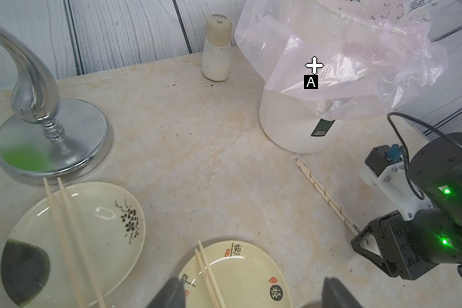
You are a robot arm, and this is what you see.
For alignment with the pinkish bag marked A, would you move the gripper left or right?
right

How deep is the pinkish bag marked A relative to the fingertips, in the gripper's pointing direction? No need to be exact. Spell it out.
twenty-two centimetres

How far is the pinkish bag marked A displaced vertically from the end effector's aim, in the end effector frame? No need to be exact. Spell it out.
up four centimetres

